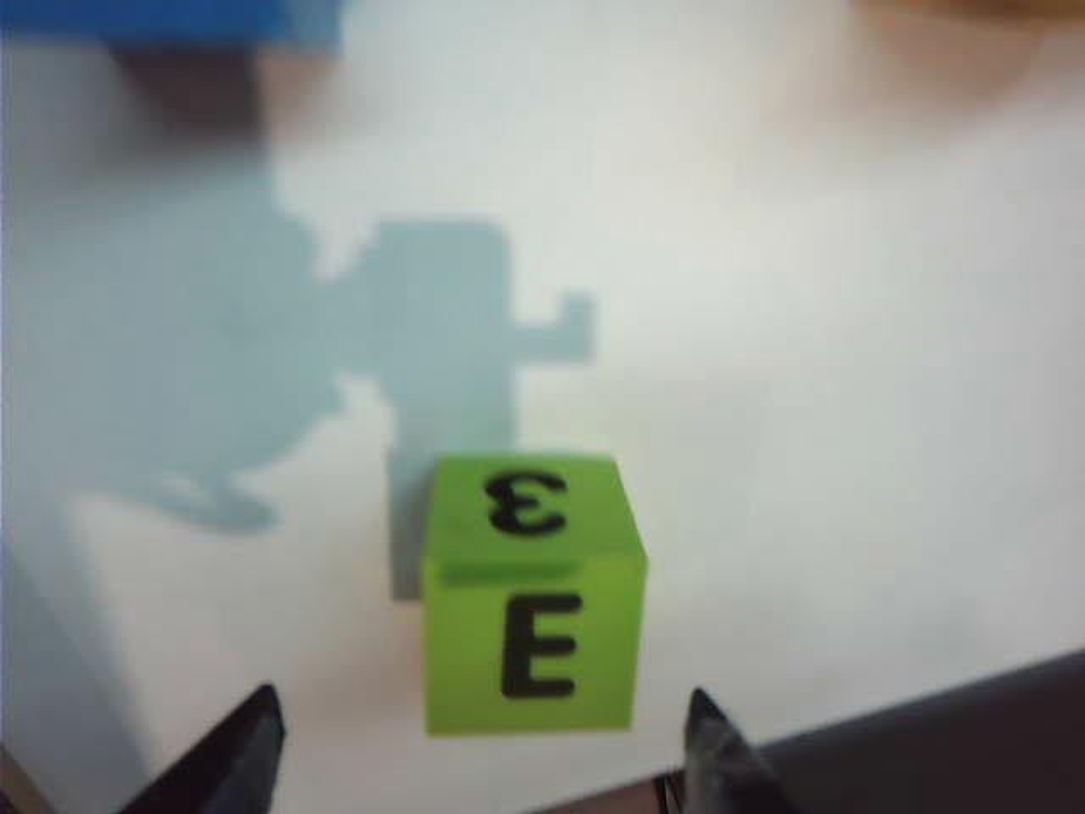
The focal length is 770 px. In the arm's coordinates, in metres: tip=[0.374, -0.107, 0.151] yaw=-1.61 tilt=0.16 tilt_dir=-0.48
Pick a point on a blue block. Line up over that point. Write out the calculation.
Blue block: pixel (85, 24)
Spot straight below the gripper: (495, 393)
Offset right in the picture: about -0.063 m
Offset up in the picture: about 0.082 m
Picture right, in the arm's axes = (cos(yaw), sin(yaw)) = (cos(-1.61), sin(-1.61)) = (-0.039, -0.999)
Picture up, in the arm's axes = (-sin(yaw), cos(yaw)) = (0.999, -0.039)
Move = offset right * picture right + offset up * picture up = -0.063 * (-0.039, -0.999) + 0.082 * (0.999, -0.039) = (0.084, 0.060) m
Target = tip + move = (0.374, -0.107) + (0.084, 0.060) = (0.458, -0.047) m
Length of the move = sqrt(0.084^2 + 0.060^2) = 0.103 m
Lined up already (within 0.02 m)? 0.103 >= 0.02, so no
